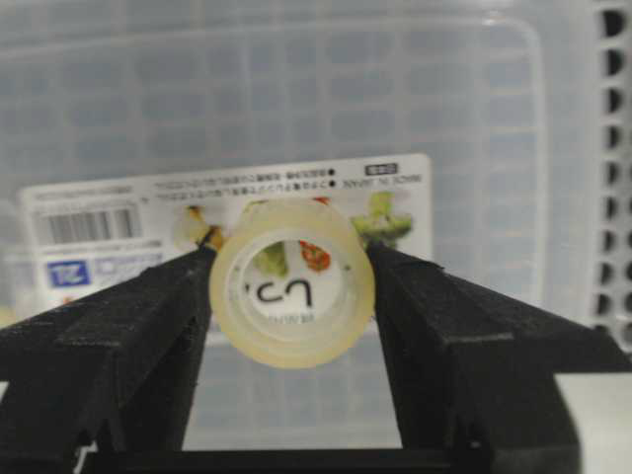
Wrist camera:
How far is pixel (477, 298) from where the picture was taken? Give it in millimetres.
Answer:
113
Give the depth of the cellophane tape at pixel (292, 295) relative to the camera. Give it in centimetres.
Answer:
18.2
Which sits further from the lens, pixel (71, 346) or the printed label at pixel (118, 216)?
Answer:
printed label at pixel (118, 216)
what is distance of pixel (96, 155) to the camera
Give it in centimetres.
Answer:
17.2
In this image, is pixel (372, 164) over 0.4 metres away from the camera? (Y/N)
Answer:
N.
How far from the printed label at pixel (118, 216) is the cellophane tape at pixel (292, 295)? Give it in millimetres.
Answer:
54
